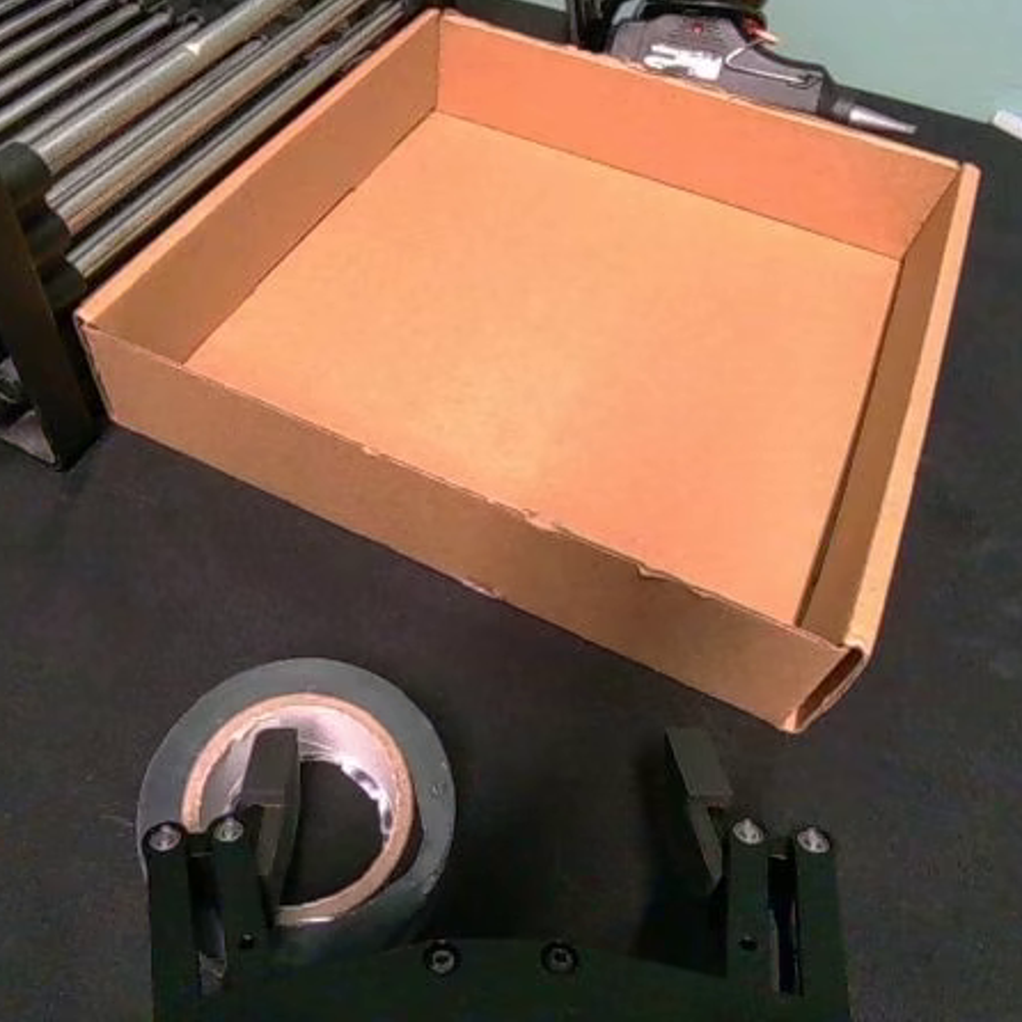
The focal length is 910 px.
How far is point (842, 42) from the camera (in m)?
0.384
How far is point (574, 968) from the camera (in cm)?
11.7
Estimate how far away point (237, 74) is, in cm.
25.4
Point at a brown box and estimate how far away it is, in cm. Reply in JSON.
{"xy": [574, 324], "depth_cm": 28.9}
